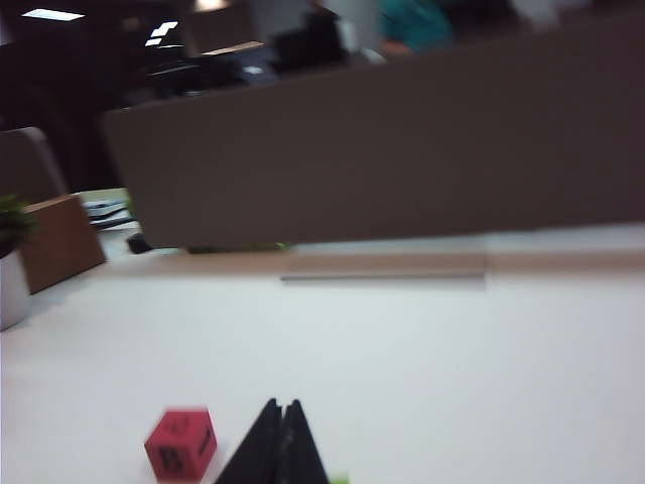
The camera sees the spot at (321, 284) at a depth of 0.83 m.
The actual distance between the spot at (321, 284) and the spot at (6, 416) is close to 0.50 m.
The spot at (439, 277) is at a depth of 0.78 m.
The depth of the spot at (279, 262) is 0.96 m.
